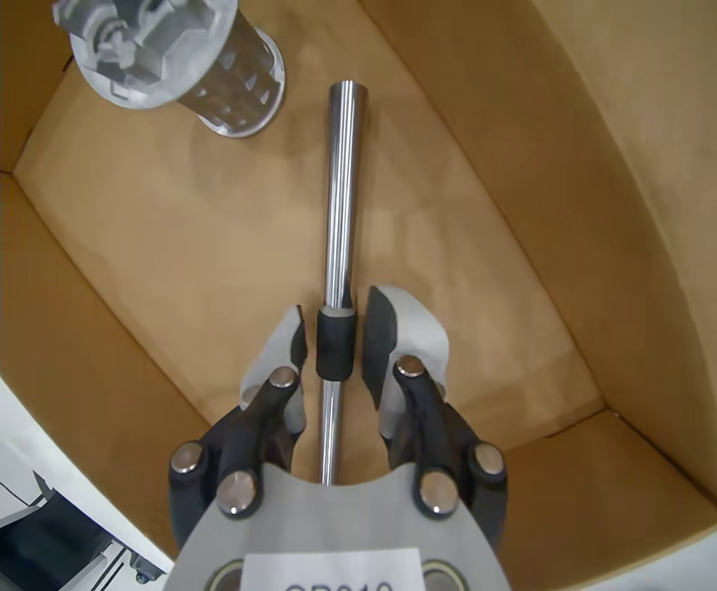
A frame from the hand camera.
Prompt: Does the spot at pixel (400,249) sit beyond the 7 cm mark from the camera?
(A) Yes
(B) No
Response: A

Prompt: From the camera, how far is the short black sleeve located at (334,343)?
(A) 6 cm
(B) 12 cm
Response: B

Prompt: Find the depth of the spot at pixel (167,67). No need to be exact.
Response: 7 cm

Prompt: Looking at this photo, what's the depth of the spot at pixel (275,426)?
(A) 7 cm
(B) 1 cm
(C) 2 cm
(D) 4 cm
Response: A

Prompt: Estimate the distance between the camera and the spot at pixel (339,362).
(A) 23 cm
(B) 40 cm
(C) 13 cm
Response: C

Prompt: Where along the depth axis is the spot at pixel (62,361), counting from the camera?
(A) 21 cm
(B) 13 cm
Response: B

Prompt: How much farther from the viewer is the spot at pixel (99,371) than the spot at pixel (189,42)?
(A) 3 cm
(B) 8 cm
(C) 13 cm
(D) 5 cm
Response: B

Prompt: How far is the spot at pixel (339,362) to the short black sleeve located at (334,343)? No need to be exact.
Response: 1 cm

